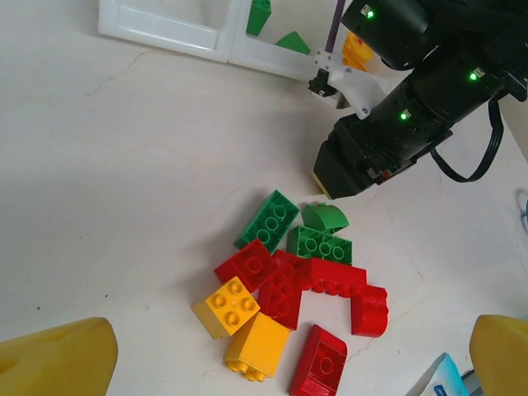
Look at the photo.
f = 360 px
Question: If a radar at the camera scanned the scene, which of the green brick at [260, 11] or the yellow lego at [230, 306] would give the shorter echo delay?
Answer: The yellow lego

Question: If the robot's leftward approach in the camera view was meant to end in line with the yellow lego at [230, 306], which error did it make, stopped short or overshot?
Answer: Stopped short

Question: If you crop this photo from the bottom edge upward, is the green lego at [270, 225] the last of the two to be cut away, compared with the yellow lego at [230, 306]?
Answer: Yes

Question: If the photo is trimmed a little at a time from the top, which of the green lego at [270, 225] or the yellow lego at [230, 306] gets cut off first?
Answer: The green lego

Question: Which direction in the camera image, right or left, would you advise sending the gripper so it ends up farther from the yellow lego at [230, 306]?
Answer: Right

